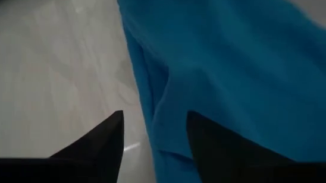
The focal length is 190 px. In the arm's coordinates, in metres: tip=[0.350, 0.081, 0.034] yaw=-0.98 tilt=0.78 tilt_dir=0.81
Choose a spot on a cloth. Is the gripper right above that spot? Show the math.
Cloth: pixel (231, 54)
Going straight down, the gripper lands at: (161, 129)
Offset right in the picture: about 0.061 m
Offset up in the picture: about 0.061 m
Picture right, in the arm's axes = (cos(yaw), sin(yaw)) = (cos(-0.98), sin(-0.98)) = (0.557, -0.830)
Picture up, in the arm's axes = (-sin(yaw), cos(yaw)) = (0.830, 0.557)
Move = offset right * picture right + offset up * picture up = 0.061 * (0.557, -0.830) + 0.061 * (0.830, 0.557) = (0.085, -0.017) m
Goal = tip + move = (0.350, 0.081) + (0.085, -0.017) = (0.435, 0.064) m
Length of the move = sqrt(0.085^2 + (-0.017)^2) = 0.087 m
Lined up (within 0.02 m)? 0.087 >= 0.02, so no
